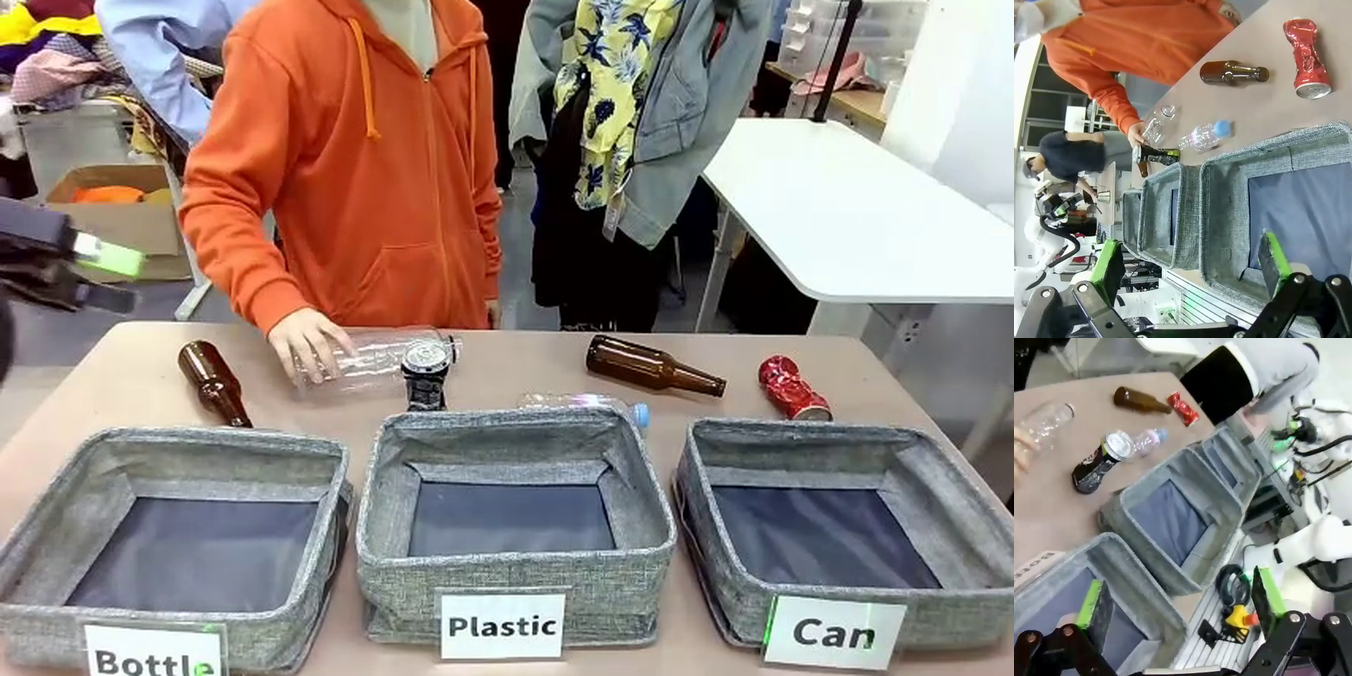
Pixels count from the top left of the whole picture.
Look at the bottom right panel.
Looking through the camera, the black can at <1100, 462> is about forty centimetres away.
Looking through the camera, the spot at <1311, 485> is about two hundred thirty-three centimetres away.
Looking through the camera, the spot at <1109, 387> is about sixty-five centimetres away.
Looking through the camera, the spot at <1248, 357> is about one hundred eight centimetres away.
